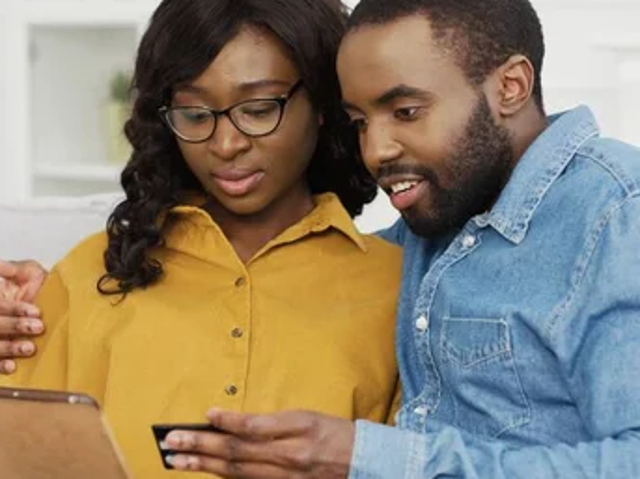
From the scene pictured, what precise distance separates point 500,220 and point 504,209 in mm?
11

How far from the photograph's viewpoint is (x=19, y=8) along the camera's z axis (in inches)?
169

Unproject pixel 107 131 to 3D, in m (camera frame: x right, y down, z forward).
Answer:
(-0.55, -0.28, 4.37)

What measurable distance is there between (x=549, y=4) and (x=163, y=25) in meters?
2.04

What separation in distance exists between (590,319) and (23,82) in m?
3.07

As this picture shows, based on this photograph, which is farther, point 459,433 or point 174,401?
point 174,401

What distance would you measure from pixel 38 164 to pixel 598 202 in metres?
3.07

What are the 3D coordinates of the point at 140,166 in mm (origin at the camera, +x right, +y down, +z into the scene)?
(-200, -81, 1896)

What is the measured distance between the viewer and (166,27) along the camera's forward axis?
70.5 inches

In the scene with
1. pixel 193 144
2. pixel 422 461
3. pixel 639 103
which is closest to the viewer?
pixel 422 461

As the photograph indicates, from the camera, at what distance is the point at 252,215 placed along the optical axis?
1905 mm

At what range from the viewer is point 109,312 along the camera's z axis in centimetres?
184

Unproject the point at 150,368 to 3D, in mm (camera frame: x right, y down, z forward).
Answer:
(-180, 136, 1800)

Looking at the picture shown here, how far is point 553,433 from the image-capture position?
5.04 feet

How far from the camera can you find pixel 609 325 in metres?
1.45

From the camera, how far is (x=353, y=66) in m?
1.59

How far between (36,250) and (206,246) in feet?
1.41

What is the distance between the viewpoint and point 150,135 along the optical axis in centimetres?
187

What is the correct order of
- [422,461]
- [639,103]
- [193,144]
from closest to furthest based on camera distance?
[422,461], [193,144], [639,103]

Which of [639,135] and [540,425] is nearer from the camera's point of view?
[540,425]

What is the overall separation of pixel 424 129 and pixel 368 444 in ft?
0.99

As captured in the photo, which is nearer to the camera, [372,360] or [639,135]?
[372,360]

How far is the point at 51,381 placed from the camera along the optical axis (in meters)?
1.85
